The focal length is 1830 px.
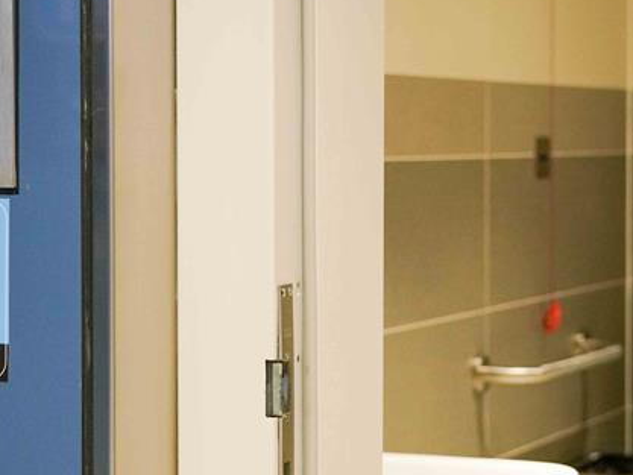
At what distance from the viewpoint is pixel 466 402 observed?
11.7 feet

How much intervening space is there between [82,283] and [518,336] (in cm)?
248

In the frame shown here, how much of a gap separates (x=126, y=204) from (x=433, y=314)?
2009 millimetres

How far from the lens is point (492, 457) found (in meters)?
3.71

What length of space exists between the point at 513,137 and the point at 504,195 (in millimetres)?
130

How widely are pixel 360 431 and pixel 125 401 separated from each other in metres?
0.24

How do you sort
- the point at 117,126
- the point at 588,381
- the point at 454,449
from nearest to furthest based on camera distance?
the point at 117,126 < the point at 454,449 < the point at 588,381

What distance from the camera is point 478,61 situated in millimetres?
3609

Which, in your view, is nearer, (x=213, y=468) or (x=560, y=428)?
(x=213, y=468)

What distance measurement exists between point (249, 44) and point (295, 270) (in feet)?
0.62

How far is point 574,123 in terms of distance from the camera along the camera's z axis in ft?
13.6

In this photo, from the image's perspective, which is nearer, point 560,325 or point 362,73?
point 362,73

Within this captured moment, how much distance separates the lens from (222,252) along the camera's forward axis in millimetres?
1470

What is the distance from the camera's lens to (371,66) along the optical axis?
5.17ft

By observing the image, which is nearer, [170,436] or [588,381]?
[170,436]

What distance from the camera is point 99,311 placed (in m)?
1.45

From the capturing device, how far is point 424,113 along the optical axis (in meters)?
3.38

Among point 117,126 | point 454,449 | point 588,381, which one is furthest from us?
point 588,381

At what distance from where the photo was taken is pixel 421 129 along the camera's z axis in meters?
3.38

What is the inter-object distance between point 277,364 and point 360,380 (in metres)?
0.14

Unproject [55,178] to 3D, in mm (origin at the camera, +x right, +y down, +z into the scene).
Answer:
(-206, -47, 1452)

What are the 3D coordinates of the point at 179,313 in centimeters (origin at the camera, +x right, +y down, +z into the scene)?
(-11, 6, 149)

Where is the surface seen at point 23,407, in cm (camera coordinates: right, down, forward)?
(-24, 14, 149)
